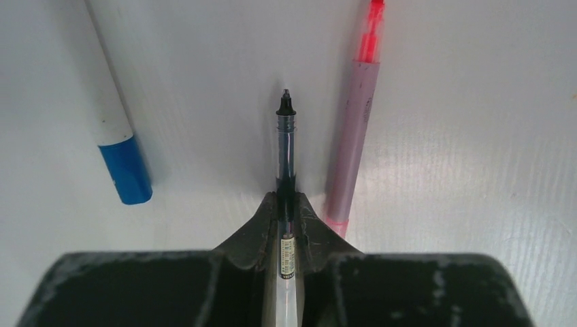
From the viewpoint of this photo, the pink pen is 0.117 m away.
The actual length of the blue cap is close to 0.031 m.
Going straight from the pink pen located at (x=365, y=64) to the blue cap located at (x=121, y=153) covers 0.115 m.
